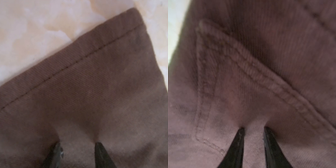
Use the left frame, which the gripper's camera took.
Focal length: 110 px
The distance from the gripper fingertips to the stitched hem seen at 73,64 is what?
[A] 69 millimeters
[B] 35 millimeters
A
